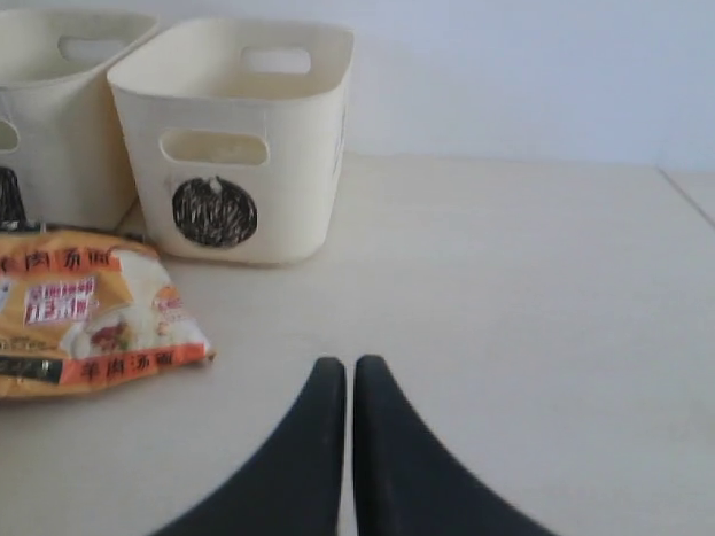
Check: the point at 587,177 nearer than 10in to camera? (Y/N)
N
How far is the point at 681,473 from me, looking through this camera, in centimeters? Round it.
Roughly 33cm from the viewpoint.
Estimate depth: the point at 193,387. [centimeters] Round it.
I'd estimate 37cm.
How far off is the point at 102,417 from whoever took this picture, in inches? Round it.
14in, roughly.
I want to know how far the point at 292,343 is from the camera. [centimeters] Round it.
About 41cm.
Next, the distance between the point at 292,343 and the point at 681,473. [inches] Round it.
Around 10in.
